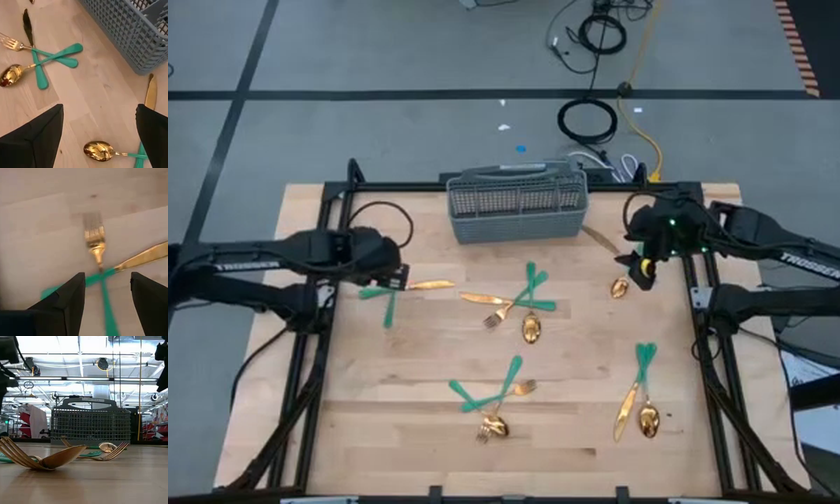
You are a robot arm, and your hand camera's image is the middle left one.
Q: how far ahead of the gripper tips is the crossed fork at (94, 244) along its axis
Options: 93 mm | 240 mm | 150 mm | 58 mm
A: 93 mm
